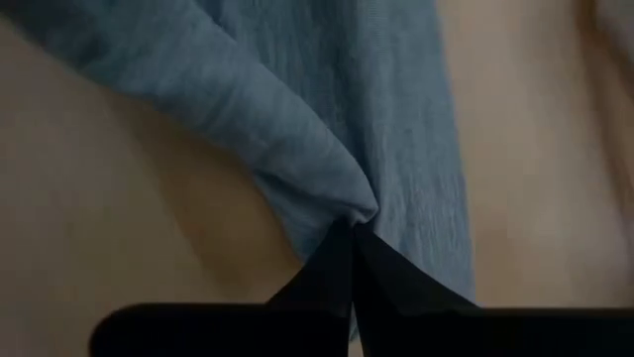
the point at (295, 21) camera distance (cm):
10.3
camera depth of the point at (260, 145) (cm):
9.7
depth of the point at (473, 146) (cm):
12.3
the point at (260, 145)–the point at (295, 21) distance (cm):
4.2
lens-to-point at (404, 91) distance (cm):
11.4
